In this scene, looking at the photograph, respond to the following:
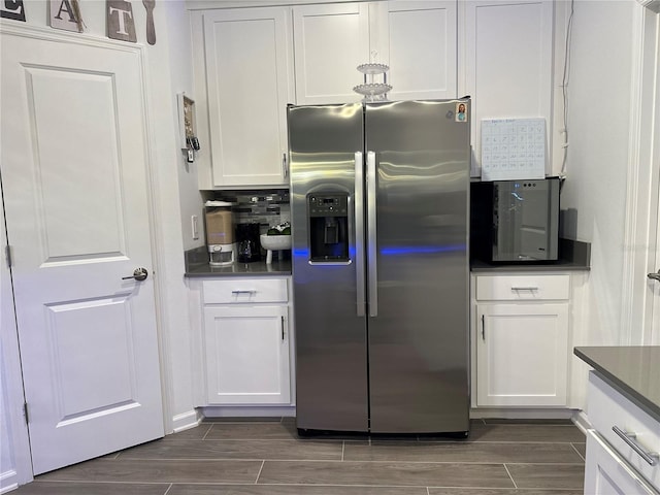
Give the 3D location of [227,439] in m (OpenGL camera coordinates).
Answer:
(-0.56, -1.05, -2.33)

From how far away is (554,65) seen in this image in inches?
95.6

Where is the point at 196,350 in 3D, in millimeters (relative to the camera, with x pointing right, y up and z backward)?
(-768, -590, -2443)

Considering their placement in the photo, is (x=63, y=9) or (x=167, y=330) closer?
(x=63, y=9)

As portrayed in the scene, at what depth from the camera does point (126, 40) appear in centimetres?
212

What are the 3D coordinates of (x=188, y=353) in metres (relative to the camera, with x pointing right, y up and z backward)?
(-0.81, -0.60, -2.43)

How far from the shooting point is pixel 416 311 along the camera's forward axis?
2.16m

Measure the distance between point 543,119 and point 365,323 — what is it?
5.17 feet

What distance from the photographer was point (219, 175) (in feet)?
8.77

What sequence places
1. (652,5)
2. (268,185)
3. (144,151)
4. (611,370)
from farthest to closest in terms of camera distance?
(268,185)
(144,151)
(652,5)
(611,370)

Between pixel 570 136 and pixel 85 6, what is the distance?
103 inches

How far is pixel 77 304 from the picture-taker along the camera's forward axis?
2.08 meters

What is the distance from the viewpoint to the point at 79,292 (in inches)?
81.7

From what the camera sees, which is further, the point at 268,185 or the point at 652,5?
the point at 268,185

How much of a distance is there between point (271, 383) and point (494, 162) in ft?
5.94

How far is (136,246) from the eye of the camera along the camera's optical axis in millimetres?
2203

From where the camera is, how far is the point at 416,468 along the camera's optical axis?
203 centimetres

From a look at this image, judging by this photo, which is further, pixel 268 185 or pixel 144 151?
pixel 268 185

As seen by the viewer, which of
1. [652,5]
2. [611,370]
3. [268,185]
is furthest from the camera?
[268,185]

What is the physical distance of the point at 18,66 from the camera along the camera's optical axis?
1.88 meters

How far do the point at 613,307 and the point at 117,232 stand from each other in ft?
8.14

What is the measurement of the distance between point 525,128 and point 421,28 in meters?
0.84

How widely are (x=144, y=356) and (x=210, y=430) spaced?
1.89 feet
